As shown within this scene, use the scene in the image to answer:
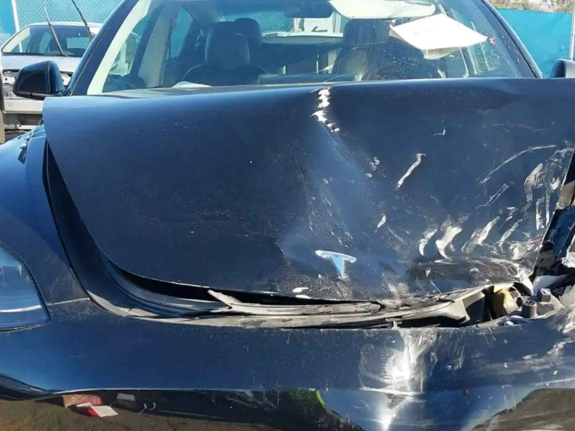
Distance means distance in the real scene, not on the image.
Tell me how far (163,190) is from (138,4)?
152 cm

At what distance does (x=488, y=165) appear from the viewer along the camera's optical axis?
182cm

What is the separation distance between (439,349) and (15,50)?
31.3 feet

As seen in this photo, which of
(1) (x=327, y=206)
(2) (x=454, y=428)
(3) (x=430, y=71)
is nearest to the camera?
(2) (x=454, y=428)

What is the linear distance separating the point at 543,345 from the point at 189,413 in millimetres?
690

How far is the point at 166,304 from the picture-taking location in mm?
1496

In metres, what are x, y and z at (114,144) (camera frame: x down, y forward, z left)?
(-0.19, 1.88, 0.45)

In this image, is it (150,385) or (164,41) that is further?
(164,41)

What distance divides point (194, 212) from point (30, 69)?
1.56 m

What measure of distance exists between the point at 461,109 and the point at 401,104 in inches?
6.4

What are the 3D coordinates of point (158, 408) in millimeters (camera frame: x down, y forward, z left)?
(357, 1306, 237)

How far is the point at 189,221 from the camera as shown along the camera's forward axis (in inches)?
65.4

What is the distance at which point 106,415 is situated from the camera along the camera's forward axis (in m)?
1.33

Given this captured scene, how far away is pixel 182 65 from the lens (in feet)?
9.01

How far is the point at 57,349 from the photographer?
54.4 inches

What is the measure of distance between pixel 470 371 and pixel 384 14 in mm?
1900

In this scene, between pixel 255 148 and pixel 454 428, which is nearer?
pixel 454 428

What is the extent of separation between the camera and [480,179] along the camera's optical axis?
1799mm

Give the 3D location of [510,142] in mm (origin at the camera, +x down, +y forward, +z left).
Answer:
(-194, 1871, -591)

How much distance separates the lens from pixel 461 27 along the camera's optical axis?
112 inches

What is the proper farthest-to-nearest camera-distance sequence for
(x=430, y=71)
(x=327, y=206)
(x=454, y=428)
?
(x=430, y=71) > (x=327, y=206) > (x=454, y=428)

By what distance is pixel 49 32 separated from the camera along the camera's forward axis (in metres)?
9.81

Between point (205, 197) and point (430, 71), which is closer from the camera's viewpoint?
point (205, 197)
